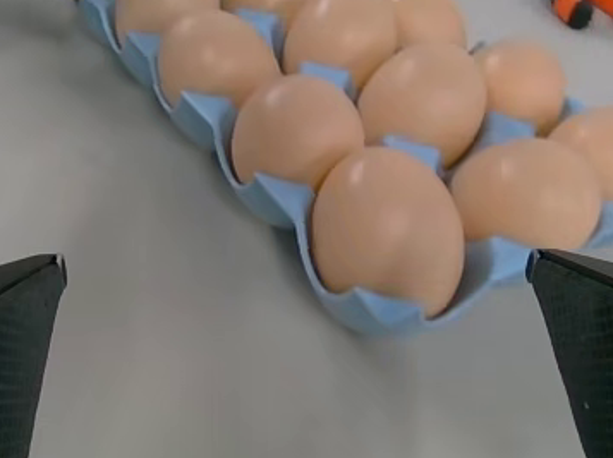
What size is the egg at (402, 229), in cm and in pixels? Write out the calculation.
Physical size ≈ 4.1 cm
Endpoints: (312, 207), (462, 245)
Size in pixels = √((462 − 312)² + (245 − 207)²) = 155 px
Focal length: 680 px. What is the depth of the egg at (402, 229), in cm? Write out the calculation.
Distance = focal length × physical size ÷ size in pixels = 680 × 4.1 ÷ 155 = 18.0 cm
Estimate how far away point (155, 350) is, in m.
0.180
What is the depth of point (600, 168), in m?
0.222
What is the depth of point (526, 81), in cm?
25.0
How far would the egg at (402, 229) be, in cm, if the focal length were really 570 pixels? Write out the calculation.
Distance = focal length × physical size ÷ size in pixels = 570 × 4.1 ÷ 155 = 15.1 cm
